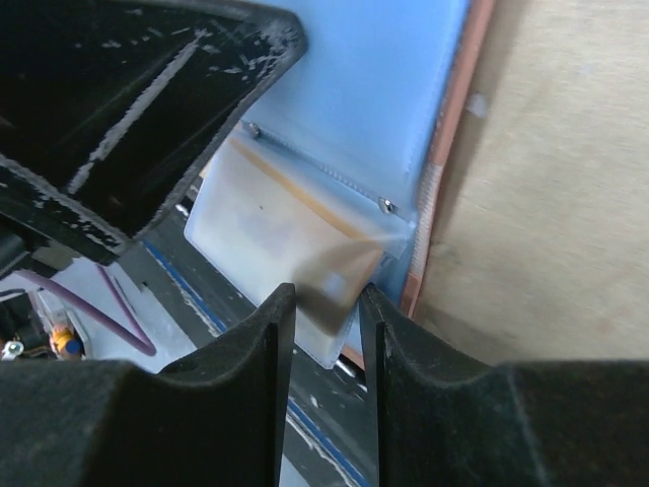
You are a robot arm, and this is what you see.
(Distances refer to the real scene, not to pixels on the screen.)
Calculate the distance from the spot at pixel [408, 302] to the spot at pixel [389, 467]. No need to be exact. Answer in a sentence.
A straight line from the spot at pixel [408, 302] to the spot at pixel [389, 467] would be 7 cm long.
Has the spot at pixel [408, 302] got more than 10 cm of space between it and the camera? Answer yes or no.
yes
Is the camera more than 4.8 cm away from the spot at pixel [40, 271]? Answer yes or no.
yes
Need depth of the spot at pixel [265, 430] from the camera. No need to be exact. Answer in a sentence.
The spot at pixel [265, 430] lies at roughly 8 cm from the camera.
depth check: the spot at pixel [389, 467] beyond the spot at pixel [233, 85]? Answer yes or no.
no
Between the spot at pixel [470, 40] and the spot at pixel [199, 311], how much farther out is the latter? No need to be exact. Answer in a sentence.
The difference in camera distance, the spot at pixel [199, 311] minus the spot at pixel [470, 40], is 17 cm.
